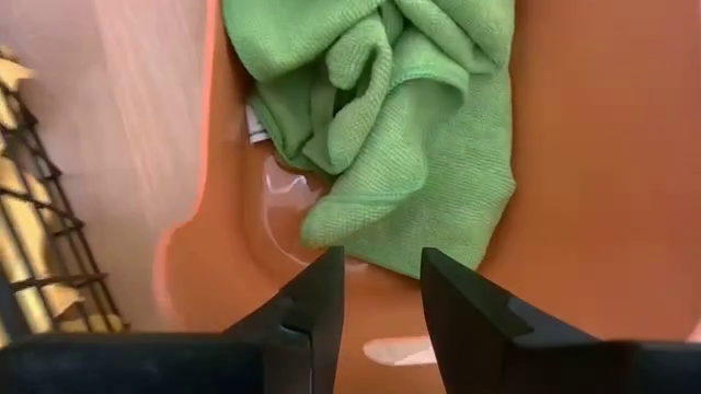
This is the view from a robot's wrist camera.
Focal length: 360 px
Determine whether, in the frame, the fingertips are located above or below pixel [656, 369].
In the frame, the fingertips are above pixel [656, 369].
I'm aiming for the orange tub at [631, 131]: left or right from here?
The side of the gripper that the orange tub at [631, 131] is on is the right.
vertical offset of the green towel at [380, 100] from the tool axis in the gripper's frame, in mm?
The TCP, moving up or down in the gripper frame to center on the green towel at [380, 100], needs to go 42 mm up.
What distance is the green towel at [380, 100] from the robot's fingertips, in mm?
From the fingertips, the distance to the green towel at [380, 100] comes to 71 mm.
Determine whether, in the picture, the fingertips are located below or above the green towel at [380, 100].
In the picture, the fingertips are below the green towel at [380, 100].
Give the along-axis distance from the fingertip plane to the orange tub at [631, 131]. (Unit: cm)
The remaining forward travel before the fingers are even with the orange tub at [631, 131] is 6.0 cm.
